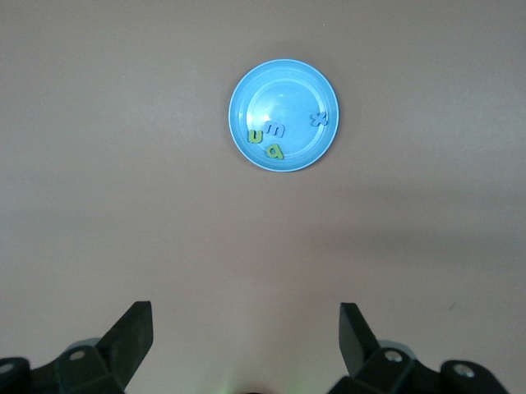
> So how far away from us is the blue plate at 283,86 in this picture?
583 mm.
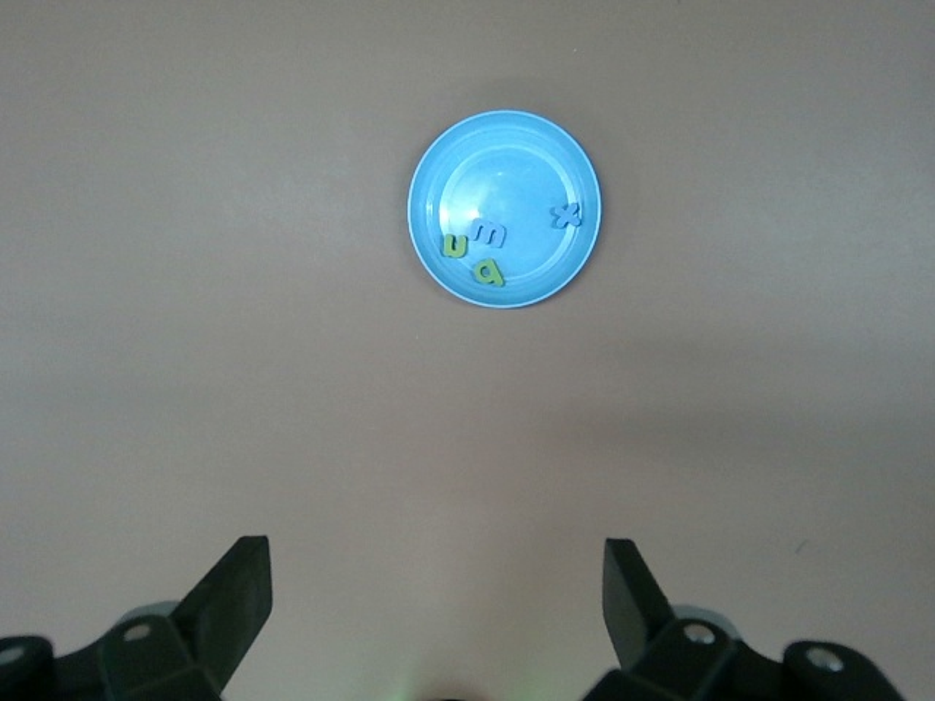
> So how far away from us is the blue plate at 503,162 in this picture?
593 mm.
